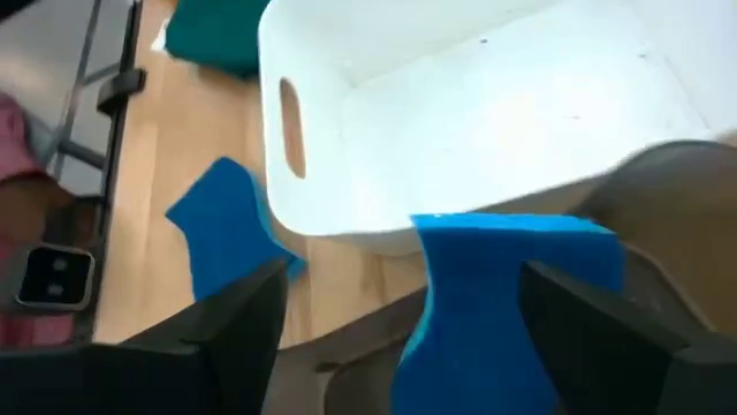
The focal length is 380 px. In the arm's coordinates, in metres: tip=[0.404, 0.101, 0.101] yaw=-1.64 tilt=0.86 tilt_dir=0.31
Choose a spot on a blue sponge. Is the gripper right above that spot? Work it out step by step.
Blue sponge: at (506, 277)
Where the gripper would land: (421, 285)
Offset right in the image ≈ 0.026 m
Offset up in the image ≈ 0.001 m
Image right, in the arm's axes = (cos(yaw), sin(yaw)) = (cos(-1.64), sin(-1.64)) = (-0.069, -0.998)
Image up, in the arm's axes = (-sin(yaw), cos(yaw)) = (0.998, -0.069)
Move = offset right × image right + offset up × image up = 0.026 × (-0.069, -0.998) + 0.001 × (0.998, -0.069) = (-0.001, -0.026) m
New position = tip + move = (0.404, 0.101) + (-0.001, -0.026) = (0.403, 0.075) m
Distance to move = √((-0.001)² + (-0.026)²) = 0.026 m
Lined up (within 0.02 m)? 0.026 ≥ 0.02, so no
